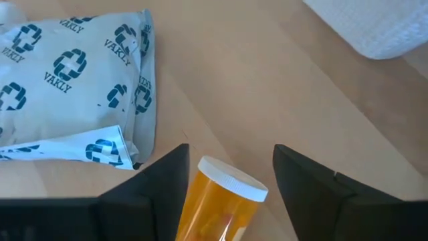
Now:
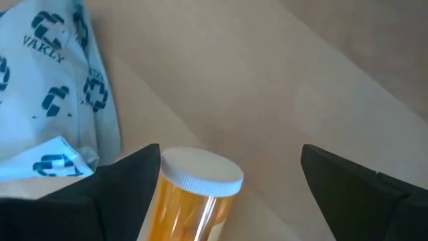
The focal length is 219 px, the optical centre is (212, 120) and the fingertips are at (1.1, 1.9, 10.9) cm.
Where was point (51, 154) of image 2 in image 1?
[105, 139]
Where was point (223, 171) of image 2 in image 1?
[251, 181]
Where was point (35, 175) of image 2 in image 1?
[82, 157]
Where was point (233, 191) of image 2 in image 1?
[259, 198]
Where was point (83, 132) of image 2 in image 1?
[127, 128]
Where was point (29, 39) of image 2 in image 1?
[109, 43]
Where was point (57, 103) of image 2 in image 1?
[118, 97]
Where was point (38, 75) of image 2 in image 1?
[109, 72]
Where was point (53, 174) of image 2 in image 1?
[97, 158]
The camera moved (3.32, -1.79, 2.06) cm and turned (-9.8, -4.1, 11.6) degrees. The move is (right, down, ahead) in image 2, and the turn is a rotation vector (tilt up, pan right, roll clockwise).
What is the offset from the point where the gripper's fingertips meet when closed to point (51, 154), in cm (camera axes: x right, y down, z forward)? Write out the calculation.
Match in image 1: (105, 139)
Lens distortion: small
Without the rotation = (105, 139) rotated by (9.8, 4.1, -11.6) degrees = (126, 120)
Parallax in x = 126 - 51 = 75 px
Pixels from centre = 126 - 212 = -86 px
Depth = (focal length · move right - pixels from centre · move ahead) / parallax = (219 · 3.32 - (-86) · 2.06) / 75 = (727.08 - (-177.16)) / 75 = 904.24 / 75 = 12.1 cm
Right of the camera ≈ -9.1 cm
Down from the camera ≈ 1.9 cm
Offset = (right, down, depth) - fingertips = (-9.1, 1.9, 12.1) - (1.1, 1.9, 10.9) = (-10.2, 0.0, 1.2) cm
Would the fingertips close on that exact spot? no
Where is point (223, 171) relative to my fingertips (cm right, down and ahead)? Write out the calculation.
Match in image 1: (251, 181)
Lens distortion: small
Without the rotation = (251, 181) rotated by (9.8, 4.1, -11.6) degrees = (274, 133)
Parallax in x = 274 - 223 = 51 px
Pixels from centre = 274 - 212 = 62 px
Depth = (focal length · move right - pixels from centre · move ahead) / parallax = (219 · 3.32 - 62 · 2.06) / 51 = (727.08 - 127.72) / 51 = 599.36 / 51 = 11.8 cm
Right of the camera = (x - centre x) · depth / focal length = (223 - 212) · 11.8 / 219 = 0.6 cm
Down from the camera = (y - centre y) · depth / focal length = (171 - 120) · 11.8 / 219 = 2.7 cm
Offset = (right, down, depth) - fingertips = (0.6, 2.7, 11.8) - (1.1, 1.9, 10.9) = (-0.5, 0.8, 0.9) cm
Would the fingertips close on that exact spot? maybe
